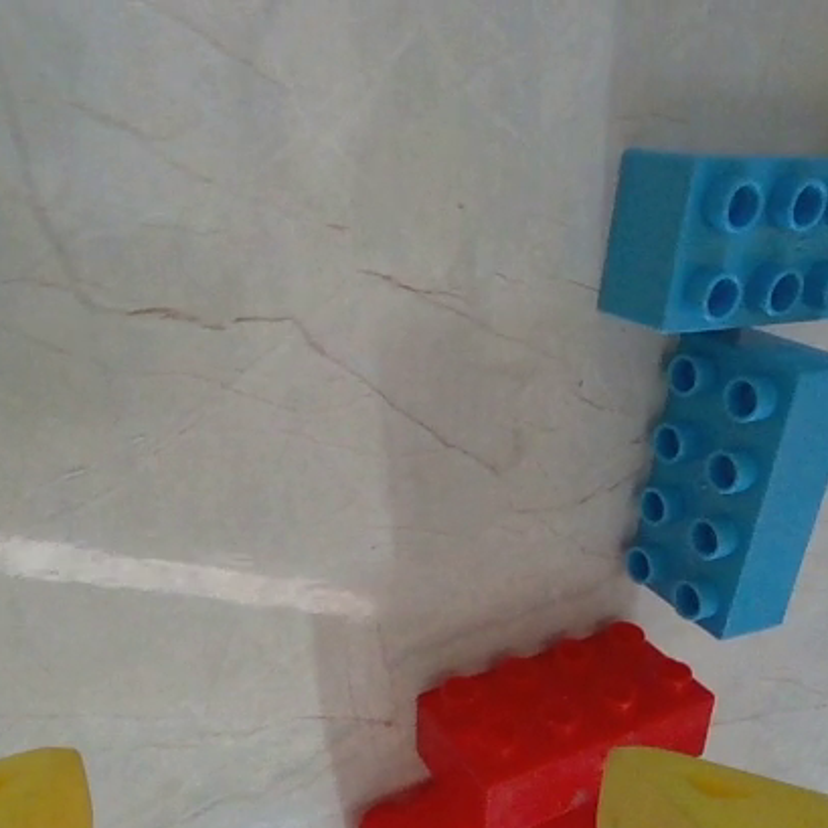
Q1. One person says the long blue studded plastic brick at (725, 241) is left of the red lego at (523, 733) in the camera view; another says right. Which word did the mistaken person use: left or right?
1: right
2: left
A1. 2

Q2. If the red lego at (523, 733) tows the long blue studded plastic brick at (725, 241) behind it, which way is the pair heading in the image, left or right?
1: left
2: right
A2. 1

